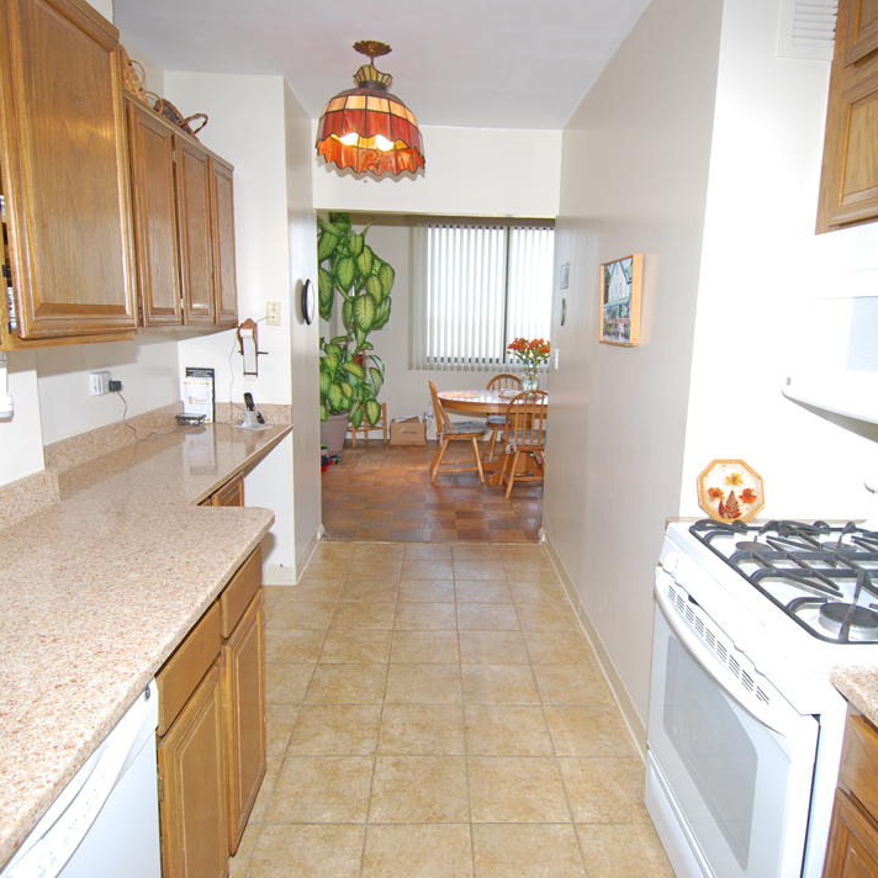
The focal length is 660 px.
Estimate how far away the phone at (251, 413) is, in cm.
338.2
